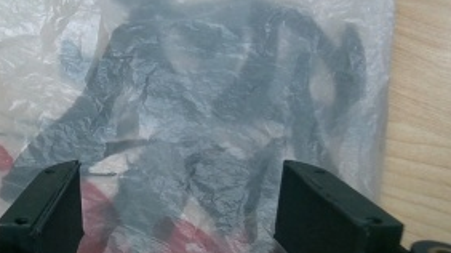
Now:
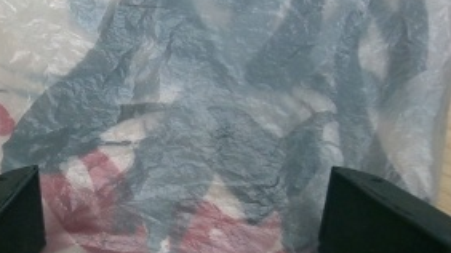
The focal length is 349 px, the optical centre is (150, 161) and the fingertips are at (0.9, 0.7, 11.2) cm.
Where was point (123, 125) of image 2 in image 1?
[109, 160]
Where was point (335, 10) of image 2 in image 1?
[288, 49]
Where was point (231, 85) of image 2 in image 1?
[199, 119]
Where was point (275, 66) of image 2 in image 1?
[238, 99]
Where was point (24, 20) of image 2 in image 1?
[22, 74]
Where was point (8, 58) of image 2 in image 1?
[7, 106]
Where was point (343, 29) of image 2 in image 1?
[295, 65]
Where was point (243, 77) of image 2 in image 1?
[210, 111]
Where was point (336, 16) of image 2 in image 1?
[289, 54]
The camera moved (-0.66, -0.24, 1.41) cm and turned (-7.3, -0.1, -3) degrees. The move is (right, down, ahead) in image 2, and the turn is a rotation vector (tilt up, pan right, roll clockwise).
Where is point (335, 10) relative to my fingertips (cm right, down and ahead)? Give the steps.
Same point in image 1: (288, 49)
Lens distortion: small
With the camera's turn undone = (288, 49) rotated by (7.3, 0.1, 3) degrees = (303, 5)
Parallax in x = 303 − 335 = -32 px
Pixels from centre = 303 − 150 = 153 px
Depth = (focal length × move right − pixels from centre × move ahead) ÷ parallax = (349 × (-0.66) − 153 × 1.41) ÷ (-32) = (-230.34 − 215.73) ÷ (-32) = -446.07 ÷ (-32) = 13.9 cm
Right of the camera = (x − centre x) × depth ÷ focal length = (335 − 150) × 13.9 ÷ 349 = 7.4 cm
Down from the camera = (y − centre y) × depth ÷ focal length = (10 − 161) × 13.9 ÷ 349 = -6.0 cm
Offset = (right, down, depth) − fingertips = (7.4, -6.0, 13.9) − (0.9, 0.7, 11.2) = (6.5, -6.7, 2.7) cm
If I closed now, would that point be between the fingertips? no
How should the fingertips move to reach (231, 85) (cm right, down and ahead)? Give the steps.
Same point in image 1: (199, 119)
Lens distortion: small
With the camera's turn undone = (199, 119) rotated by (7.3, 0.1, 3) degrees = (204, 76)
Parallax in x = 204 − 231 = -27 px
Pixels from centre = 204 − 150 = 54 px
Depth = (focal length × move right − pixels from centre × move ahead) ÷ parallax = (349 × (-0.66) − 54 × 1.41) ÷ (-27) = (-230.34 − 76.14) ÷ (-27) = -306.48 ÷ (-27) = 11.4 cm
Right of the camera = (x − centre x) × depth ÷ focal length = (231 − 150) × 11.4 ÷ 349 = 2.6 cm
Down from the camera = (y − centre y) × depth ÷ focal length = (85 − 161) × 11.4 ÷ 349 = -2.5 cm
Offset = (right, down, depth) − fingertips = (2.6, -2.5, 11.4) − (0.9, 0.7, 11.2) = (1.7, -3.2, 0.2) cm
If I closed now, would that point be between the fingertips? no
